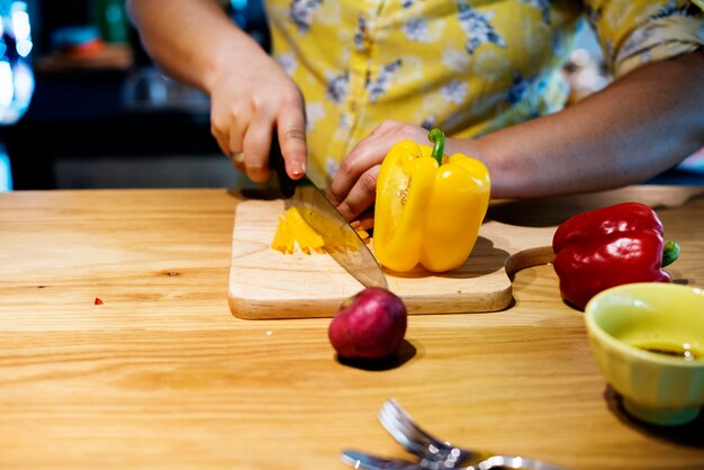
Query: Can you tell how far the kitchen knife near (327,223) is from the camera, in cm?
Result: 105.6 cm
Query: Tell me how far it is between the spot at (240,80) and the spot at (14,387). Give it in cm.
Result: 46.0 cm
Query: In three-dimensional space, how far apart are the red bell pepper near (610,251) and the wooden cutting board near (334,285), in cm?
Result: 22.6 cm
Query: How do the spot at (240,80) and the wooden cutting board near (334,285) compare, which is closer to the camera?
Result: the wooden cutting board near (334,285)
